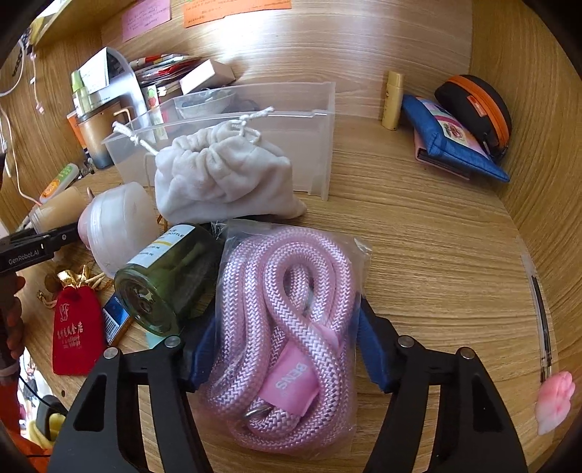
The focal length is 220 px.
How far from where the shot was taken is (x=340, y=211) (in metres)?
0.18

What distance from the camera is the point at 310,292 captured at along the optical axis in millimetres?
102

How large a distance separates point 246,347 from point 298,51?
0.41 m

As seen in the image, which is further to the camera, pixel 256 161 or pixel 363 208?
pixel 363 208

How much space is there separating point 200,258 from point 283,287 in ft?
0.14

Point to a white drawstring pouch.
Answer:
(222,170)

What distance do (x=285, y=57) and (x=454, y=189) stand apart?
0.34 m

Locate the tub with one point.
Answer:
(58,211)

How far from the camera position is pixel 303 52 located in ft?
0.92

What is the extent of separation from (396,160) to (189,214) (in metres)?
0.24

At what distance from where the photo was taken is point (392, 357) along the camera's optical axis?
0.218 ft

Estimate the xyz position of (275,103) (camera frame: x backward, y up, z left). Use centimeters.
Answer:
(-26.6, 19.0, 1.6)

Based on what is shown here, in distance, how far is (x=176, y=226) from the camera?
116 millimetres

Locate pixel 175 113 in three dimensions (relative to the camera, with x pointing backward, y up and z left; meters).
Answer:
(-0.291, 0.209, 0.183)

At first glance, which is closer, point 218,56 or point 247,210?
point 247,210

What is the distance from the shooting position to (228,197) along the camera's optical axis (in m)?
0.11

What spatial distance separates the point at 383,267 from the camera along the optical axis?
0.14 metres

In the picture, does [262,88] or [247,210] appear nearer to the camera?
[247,210]

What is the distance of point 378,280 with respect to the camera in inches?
5.30
